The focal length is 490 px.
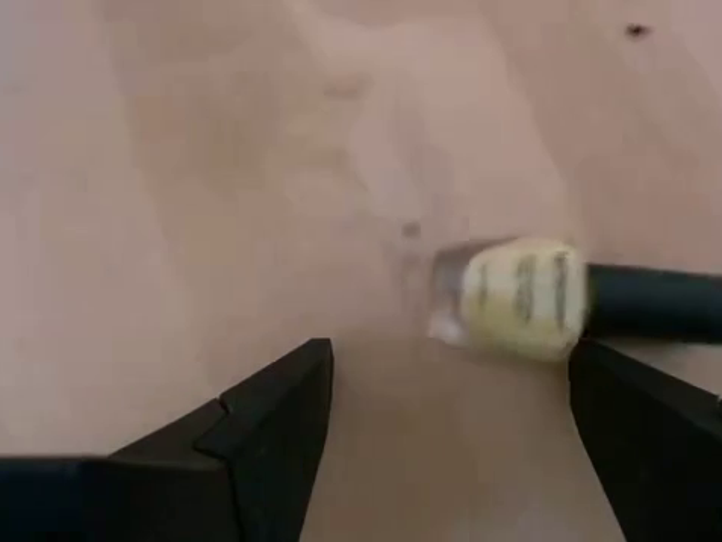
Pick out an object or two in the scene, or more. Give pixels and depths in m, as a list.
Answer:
- nail polish bottle (586, 303): 0.096 m

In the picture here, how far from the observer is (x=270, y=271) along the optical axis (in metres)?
0.111

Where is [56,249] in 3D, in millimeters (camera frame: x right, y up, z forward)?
(-68, 5, 116)

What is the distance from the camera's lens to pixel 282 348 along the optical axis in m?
0.107

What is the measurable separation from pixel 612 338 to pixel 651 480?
0.035 m

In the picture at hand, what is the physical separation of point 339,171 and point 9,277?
77 millimetres

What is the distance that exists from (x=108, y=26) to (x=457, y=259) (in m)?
0.104

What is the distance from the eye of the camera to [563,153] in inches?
4.41

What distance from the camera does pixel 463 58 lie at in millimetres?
119

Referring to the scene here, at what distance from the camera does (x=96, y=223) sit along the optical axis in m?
0.116

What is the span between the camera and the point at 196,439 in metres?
0.064

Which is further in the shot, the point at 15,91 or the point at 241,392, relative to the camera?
the point at 15,91

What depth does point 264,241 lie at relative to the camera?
0.113m

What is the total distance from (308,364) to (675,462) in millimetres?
61

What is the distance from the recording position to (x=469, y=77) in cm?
11.8

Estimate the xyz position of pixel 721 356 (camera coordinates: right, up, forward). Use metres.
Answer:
(0.079, -0.019, 0.100)

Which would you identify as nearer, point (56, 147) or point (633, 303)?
point (633, 303)

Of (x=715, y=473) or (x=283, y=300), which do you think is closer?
(x=715, y=473)
